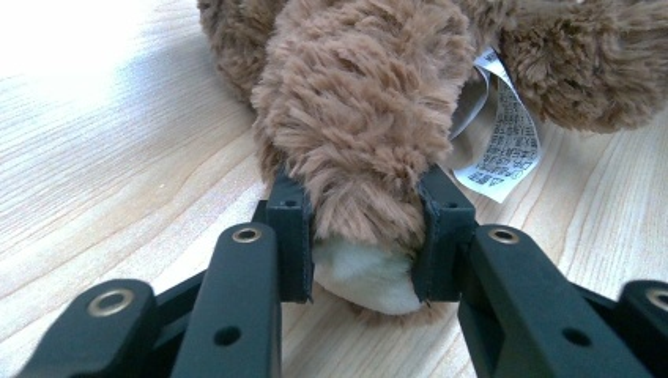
Where along the depth axis is the spot at (243,266), counting from the camera? Answer: 6.5 cm
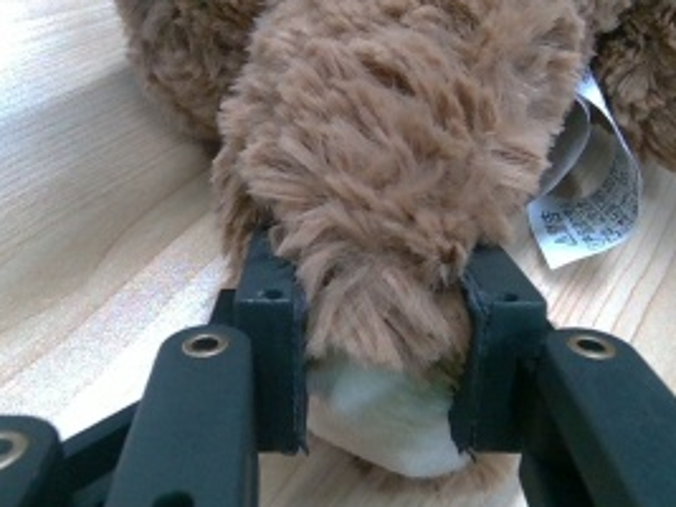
Where along the depth axis is the spot at (421,485), counting from the camera? Answer: 11.8 cm
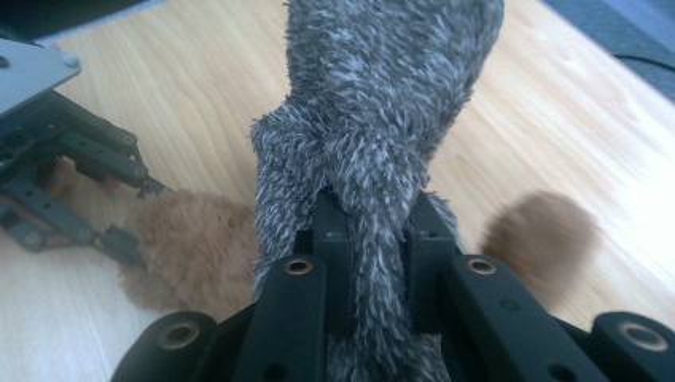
Where along the depth axis is the spot at (491,301), counting from the camera? Answer: 6.1 cm
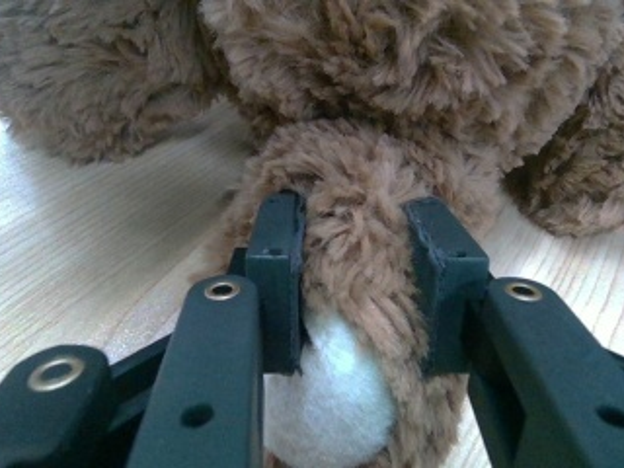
Where along the depth axis is the spot at (342,270), counting from the camera? Answer: 8.0 cm
